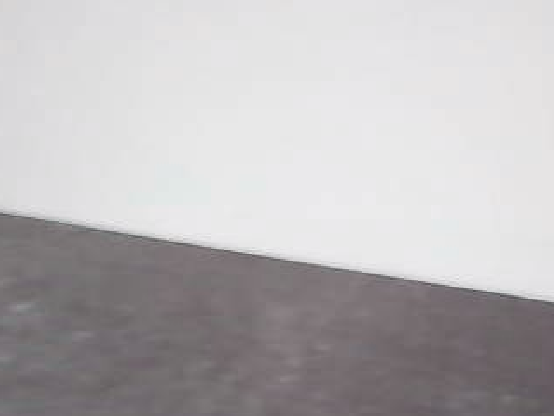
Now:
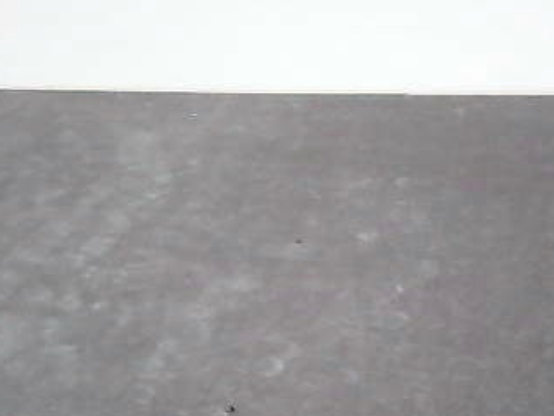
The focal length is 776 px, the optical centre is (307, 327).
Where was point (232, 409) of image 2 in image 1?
out of view
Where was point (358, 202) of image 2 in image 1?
out of view
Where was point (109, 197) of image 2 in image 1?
[247, 376]
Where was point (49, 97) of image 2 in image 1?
[204, 255]
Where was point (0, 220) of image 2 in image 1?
[155, 387]
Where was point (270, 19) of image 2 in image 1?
[407, 218]
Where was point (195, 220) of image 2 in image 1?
[319, 414]
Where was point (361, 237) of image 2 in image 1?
out of view
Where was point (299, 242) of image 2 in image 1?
out of view
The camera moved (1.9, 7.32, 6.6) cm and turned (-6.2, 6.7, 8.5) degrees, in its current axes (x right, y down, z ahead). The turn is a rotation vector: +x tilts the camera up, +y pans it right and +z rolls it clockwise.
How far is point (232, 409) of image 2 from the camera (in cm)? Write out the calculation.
In image 1: out of view, so can't triangulate
Depth ≈ 33.3 cm
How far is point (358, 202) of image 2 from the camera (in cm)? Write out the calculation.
In image 1: out of view, so can't triangulate
Depth ≈ 50.7 cm
